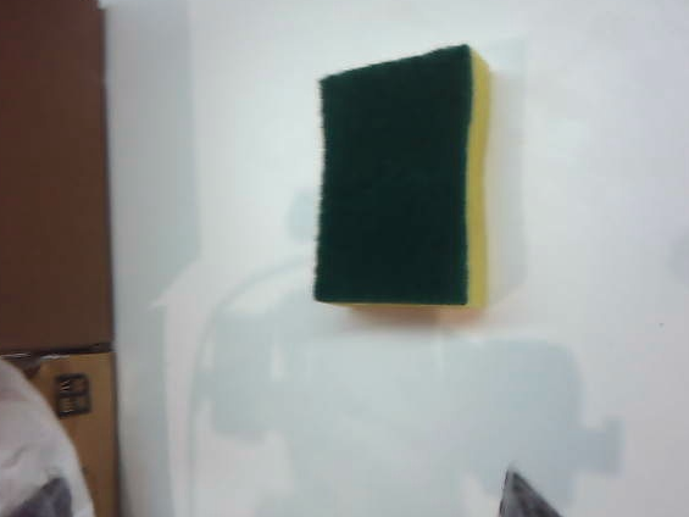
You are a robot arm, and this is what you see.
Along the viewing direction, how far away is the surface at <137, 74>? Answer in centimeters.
37.1cm
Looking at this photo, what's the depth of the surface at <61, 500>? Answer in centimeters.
9.1cm
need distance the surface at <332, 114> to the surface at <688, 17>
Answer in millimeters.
145mm
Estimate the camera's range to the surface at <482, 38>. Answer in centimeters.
25.2cm
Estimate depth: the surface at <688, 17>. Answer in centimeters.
21.2cm
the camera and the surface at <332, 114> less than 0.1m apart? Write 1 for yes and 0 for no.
0
